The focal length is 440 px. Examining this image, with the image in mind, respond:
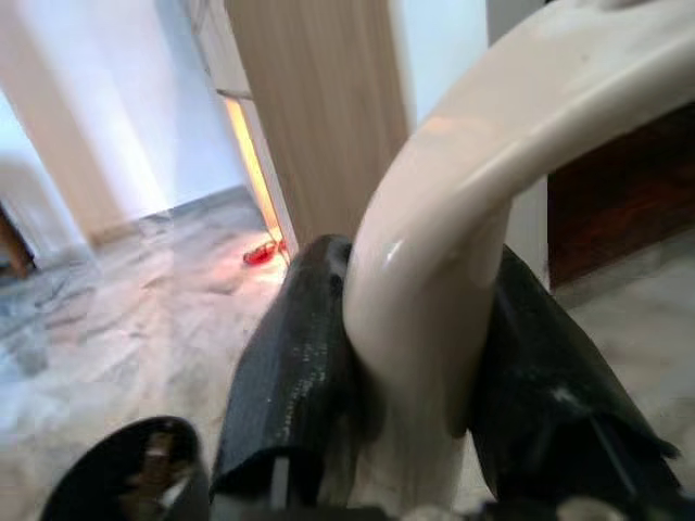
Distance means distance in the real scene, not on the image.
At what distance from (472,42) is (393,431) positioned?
102.6cm

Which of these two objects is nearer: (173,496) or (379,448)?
(379,448)

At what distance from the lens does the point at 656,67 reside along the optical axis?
0.064 metres

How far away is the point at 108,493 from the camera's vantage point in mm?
884

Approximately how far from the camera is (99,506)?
0.869m

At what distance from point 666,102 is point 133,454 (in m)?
1.076

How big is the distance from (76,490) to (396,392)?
3.405 ft

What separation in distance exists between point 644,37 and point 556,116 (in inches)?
0.60

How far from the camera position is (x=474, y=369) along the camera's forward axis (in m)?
0.064

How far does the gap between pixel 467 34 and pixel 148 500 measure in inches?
46.36

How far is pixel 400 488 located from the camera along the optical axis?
7.6 centimetres

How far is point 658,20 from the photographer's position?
0.064 m

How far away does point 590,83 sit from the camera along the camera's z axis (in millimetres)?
70

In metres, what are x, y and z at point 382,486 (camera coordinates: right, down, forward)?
(0.006, 0.041, 0.076)

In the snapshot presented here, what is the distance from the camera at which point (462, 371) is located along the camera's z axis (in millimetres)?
63

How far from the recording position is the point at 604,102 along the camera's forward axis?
68mm

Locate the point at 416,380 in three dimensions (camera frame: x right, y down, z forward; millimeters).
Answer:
(10, 19, 63)

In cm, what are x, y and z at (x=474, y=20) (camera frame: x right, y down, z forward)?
(26.3, -48.8, 91.5)

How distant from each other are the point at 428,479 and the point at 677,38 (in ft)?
0.257

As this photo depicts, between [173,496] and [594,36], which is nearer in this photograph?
[594,36]
